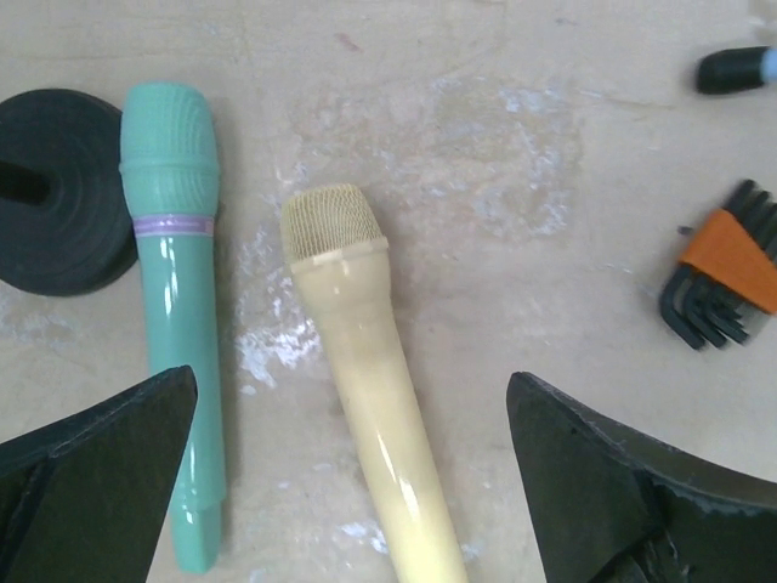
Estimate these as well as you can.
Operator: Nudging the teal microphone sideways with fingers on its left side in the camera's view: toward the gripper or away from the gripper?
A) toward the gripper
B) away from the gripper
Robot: A
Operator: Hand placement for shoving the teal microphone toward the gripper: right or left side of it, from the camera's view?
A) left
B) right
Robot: A
